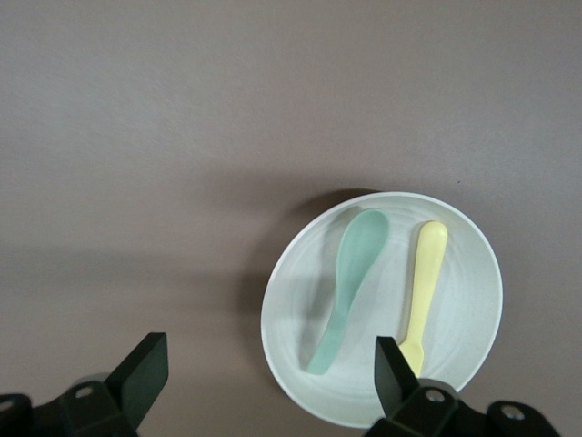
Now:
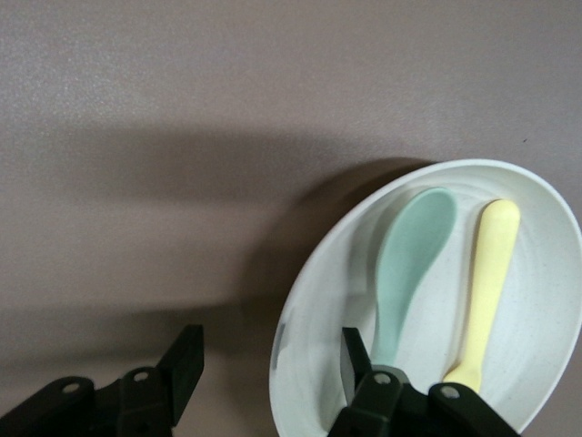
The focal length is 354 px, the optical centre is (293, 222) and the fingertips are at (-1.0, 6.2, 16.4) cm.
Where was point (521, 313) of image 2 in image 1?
[460, 309]
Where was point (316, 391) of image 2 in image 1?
[296, 346]
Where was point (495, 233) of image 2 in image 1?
[428, 244]
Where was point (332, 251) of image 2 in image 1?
[308, 245]
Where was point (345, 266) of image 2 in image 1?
[319, 257]
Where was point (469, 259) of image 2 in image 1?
[413, 262]
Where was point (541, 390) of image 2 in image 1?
[471, 368]
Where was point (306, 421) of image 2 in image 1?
[292, 364]
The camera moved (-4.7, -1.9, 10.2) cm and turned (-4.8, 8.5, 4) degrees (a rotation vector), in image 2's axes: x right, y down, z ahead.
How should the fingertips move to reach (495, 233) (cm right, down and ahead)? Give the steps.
Same point in image 1: (428, 244)
Lens distortion: small
With the camera's turn undone = (428, 244) rotated by (4.8, -8.5, -4) degrees = (371, 207)
Shift in x = 371 - 495 = -124 px
Pixels from centre = 371 - 293 = 78 px
Depth = (focal length * move right - pixels from centre * move ahead) / shift = (354 * (-4.7) - 78 * 10.2) / (-124) = (-1663.8 - 795.6) / (-124) = -2459.4 / (-124) = 19.8 cm
Right of the camera = (x - centre x) * depth / focal length = (495 - 293) * 19.8 / 354 = 11.3 cm
Down from the camera = (y - centre y) * depth / focal length = (233 - 222) * 19.8 / 354 = 0.6 cm
From the fingertips = (right, down, depth) - fingertips = (11.3, 0.6, 19.8) - (-1.0, 6.2, 16.4) = (12.3, -5.6, 3.4) cm
If I closed now, would that point be between the fingertips? no
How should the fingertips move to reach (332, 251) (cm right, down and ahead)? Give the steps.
Same point in image 1: (308, 245)
Lens distortion: small
With the camera's turn undone = (308, 245) rotated by (4.8, -8.5, -4) degrees = (256, 216)
Shift in x = 256 - 332 = -76 px
Pixels from centre = 256 - 293 = -37 px
Depth = (focal length * move right - pixels from centre * move ahead) / shift = (354 * (-4.7) - (-37) * 10.2) / (-76) = (-1663.8 - (-377.4)) / (-76) = -1286.4 / (-76) = 16.9 cm
Right of the camera = (x - centre x) * depth / focal length = (332 - 293) * 16.9 / 354 = 1.9 cm
Down from the camera = (y - centre y) * depth / focal length = (251 - 222) * 16.9 / 354 = 1.4 cm
From the fingertips = (right, down, depth) - fingertips = (1.9, 1.4, 16.9) - (-1.0, 6.2, 16.4) = (2.9, -4.8, 0.5) cm
If I closed now, would that point be between the fingertips? no
